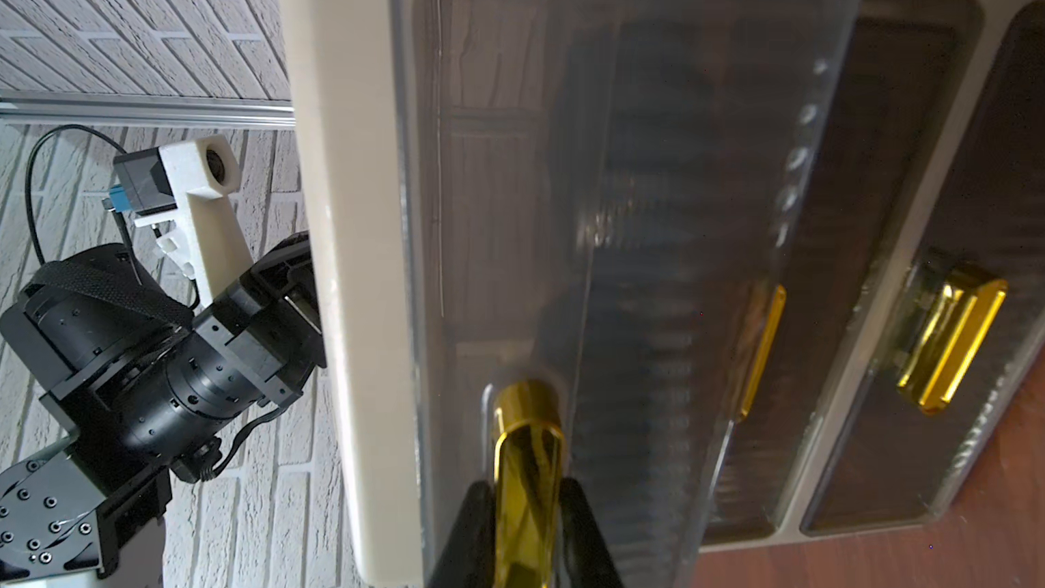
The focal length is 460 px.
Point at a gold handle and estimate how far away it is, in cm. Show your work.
Pixel: (971, 292)
Endpoints: (913, 401), (981, 269)
Size in the image = √((981 − 913)² + (401 − 269)²) = 148 px
Real size ≈ 4.6 cm
Distance from the camera = focal length × real size / size in the image = 460 × 4.6 / 148 = 14.3 cm
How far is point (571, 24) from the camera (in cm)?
8.4
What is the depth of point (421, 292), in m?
0.105
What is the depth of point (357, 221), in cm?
10.4
